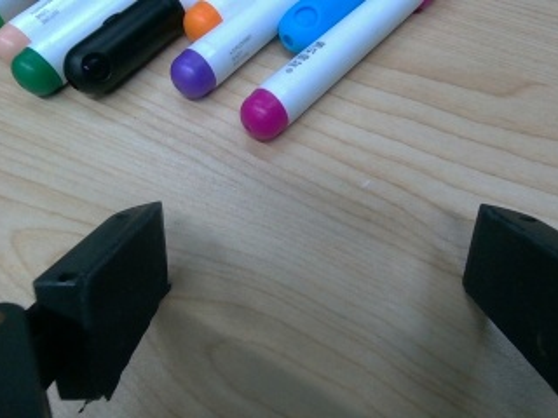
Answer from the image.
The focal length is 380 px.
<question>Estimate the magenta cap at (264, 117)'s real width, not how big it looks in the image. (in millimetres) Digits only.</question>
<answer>14</answer>
